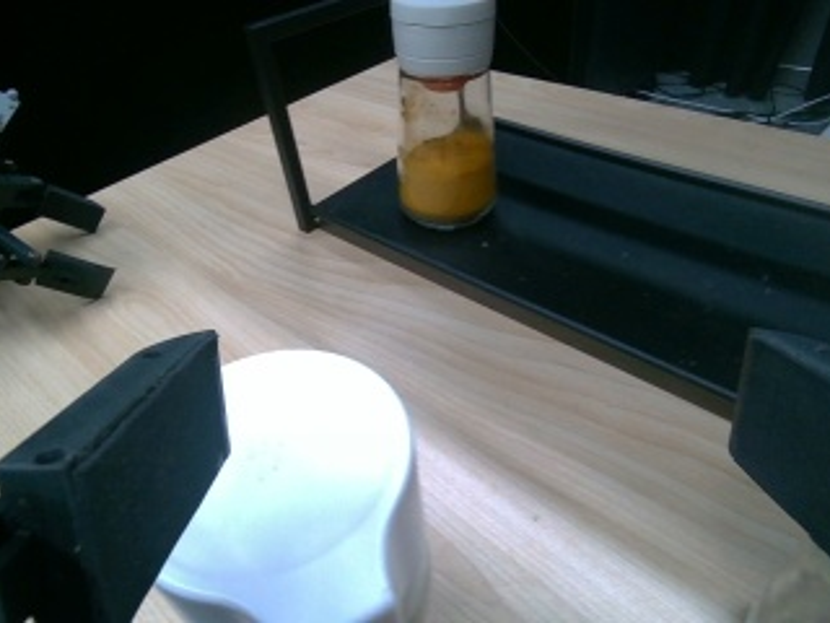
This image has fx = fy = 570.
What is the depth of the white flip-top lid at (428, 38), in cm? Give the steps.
Actual span ≈ 5.2 cm
Edges: (395, 38), (491, 38)
Apparent span = 491 - 395 = 96 px
Depth = focal length * actual span / apparent span = 570 * 5.2 / 96 = 30.9 cm
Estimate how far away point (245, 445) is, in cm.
11.8
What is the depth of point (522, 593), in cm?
21.4
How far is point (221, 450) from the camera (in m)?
0.099
